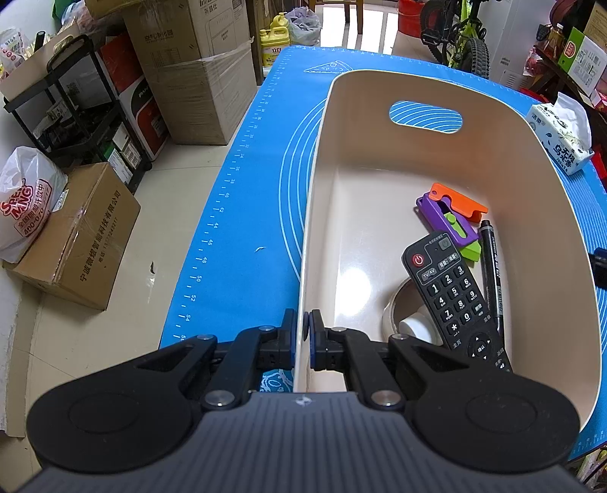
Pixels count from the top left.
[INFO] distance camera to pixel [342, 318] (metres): 0.233
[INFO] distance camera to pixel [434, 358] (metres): 0.074
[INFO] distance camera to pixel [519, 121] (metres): 0.198
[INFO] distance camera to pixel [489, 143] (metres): 0.241
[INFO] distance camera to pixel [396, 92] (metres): 0.233
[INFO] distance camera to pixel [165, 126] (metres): 0.953
